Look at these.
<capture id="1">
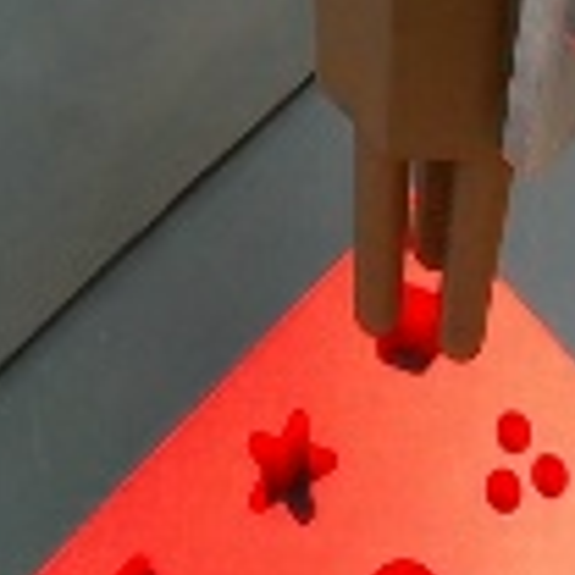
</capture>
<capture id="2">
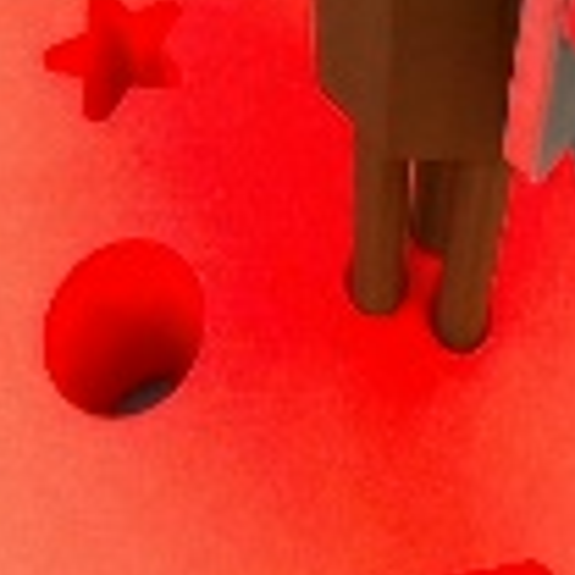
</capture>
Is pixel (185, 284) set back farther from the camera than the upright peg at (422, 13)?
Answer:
yes
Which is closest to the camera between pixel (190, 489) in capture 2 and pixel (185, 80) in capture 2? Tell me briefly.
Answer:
Should be pixel (190, 489) in capture 2.
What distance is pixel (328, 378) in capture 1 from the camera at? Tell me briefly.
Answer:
About 37.9 centimetres.
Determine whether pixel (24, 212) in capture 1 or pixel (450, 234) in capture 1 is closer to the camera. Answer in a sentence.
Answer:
Pixel (450, 234) in capture 1 is in front.
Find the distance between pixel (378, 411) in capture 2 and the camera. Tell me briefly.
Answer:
Close to 18.9 centimetres.
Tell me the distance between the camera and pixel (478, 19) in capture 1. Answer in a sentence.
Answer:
Its depth is about 13.5 centimetres.
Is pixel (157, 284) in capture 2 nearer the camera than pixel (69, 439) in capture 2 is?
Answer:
no
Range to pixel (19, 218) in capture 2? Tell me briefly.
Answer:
Maybe 21.6 centimetres.
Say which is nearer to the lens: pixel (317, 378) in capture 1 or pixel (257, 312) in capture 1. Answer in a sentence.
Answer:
Pixel (317, 378) in capture 1 sits closer.
